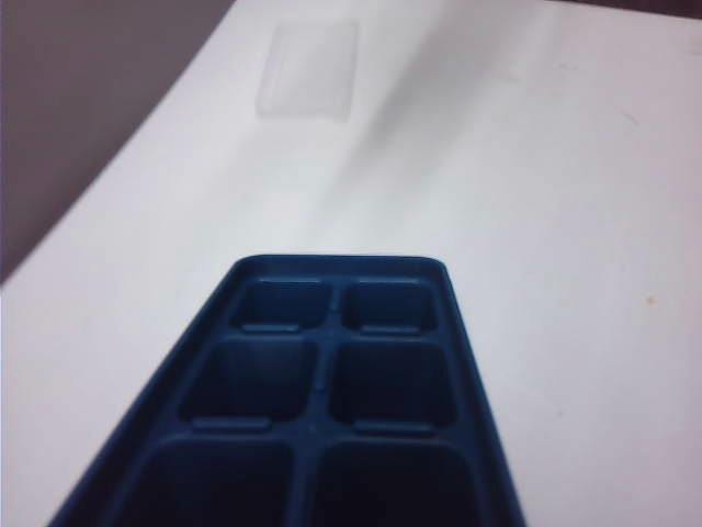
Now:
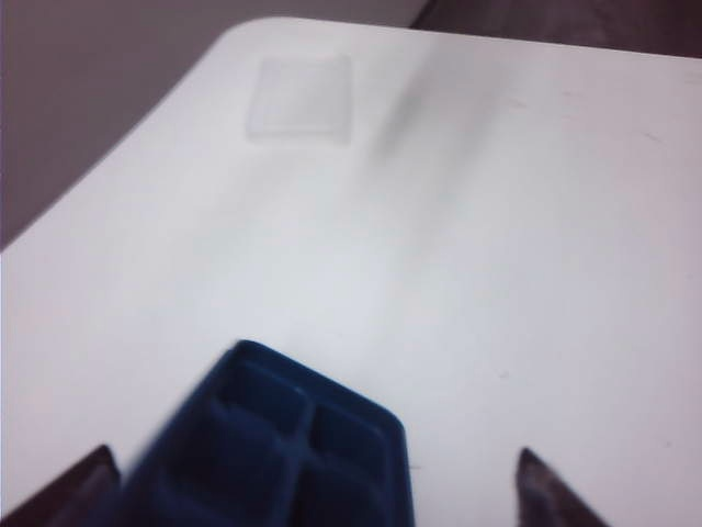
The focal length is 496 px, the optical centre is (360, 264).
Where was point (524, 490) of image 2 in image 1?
on the gripper
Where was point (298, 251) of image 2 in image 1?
[295, 230]
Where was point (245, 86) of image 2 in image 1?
[258, 56]
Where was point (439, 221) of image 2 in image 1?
[418, 202]
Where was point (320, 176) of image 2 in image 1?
[319, 155]
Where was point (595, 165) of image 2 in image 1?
[571, 145]
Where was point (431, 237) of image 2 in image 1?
[409, 218]
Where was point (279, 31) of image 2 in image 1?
out of view
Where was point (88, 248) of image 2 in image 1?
[125, 223]
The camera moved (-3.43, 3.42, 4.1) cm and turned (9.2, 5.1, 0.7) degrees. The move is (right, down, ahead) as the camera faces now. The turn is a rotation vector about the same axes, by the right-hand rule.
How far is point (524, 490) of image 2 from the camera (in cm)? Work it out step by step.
In image 1: it moves with the camera, so can't triangulate
Depth ≈ 8.4 cm
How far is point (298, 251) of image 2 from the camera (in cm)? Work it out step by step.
In image 1: (295, 230)
Lens distortion: small
Corrected for the turn = (295, 230) rotated by (-9.2, -5.1, -0.7) degrees = (249, 311)
Shift in y = 311 - 251 = 60 px
Pixels from centre = 311 - 264 = 47 px
Depth = (focal length × move down - pixels from centre × move ahead) / shift = (496 × 3.42 - 47 × 4.1) / 60 = (1696.32 - 192.7) / 60 = 1503.62 / 60 = 25.1 cm
